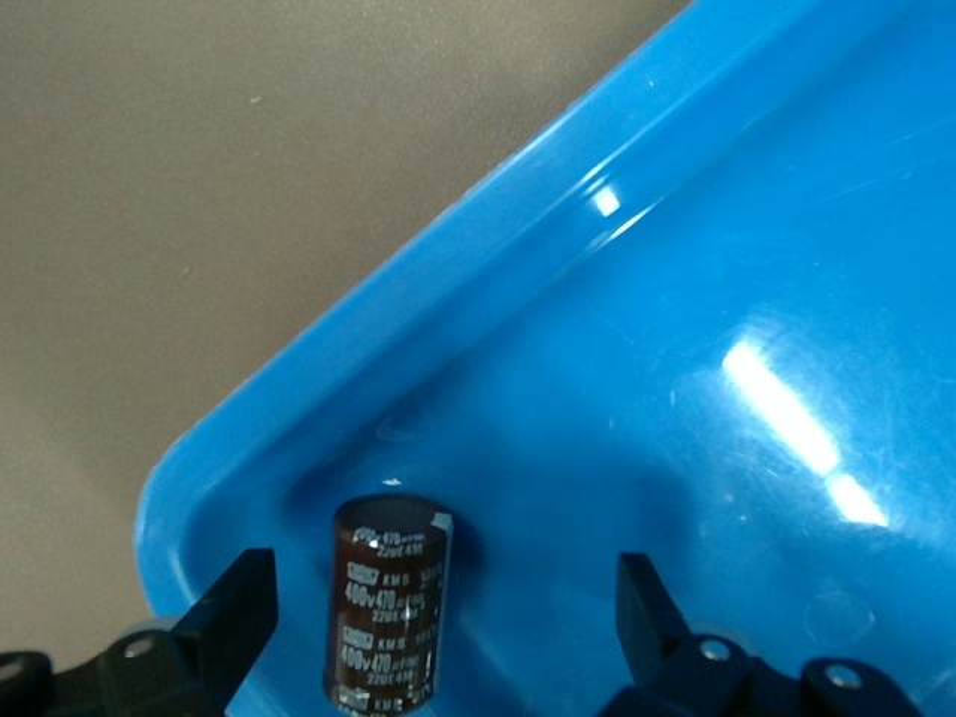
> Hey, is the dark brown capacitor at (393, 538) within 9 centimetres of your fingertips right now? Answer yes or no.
Yes
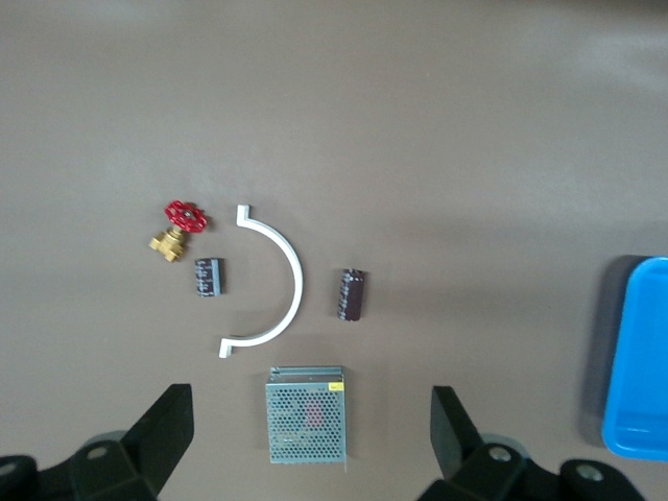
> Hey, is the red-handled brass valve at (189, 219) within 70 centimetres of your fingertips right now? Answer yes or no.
Yes
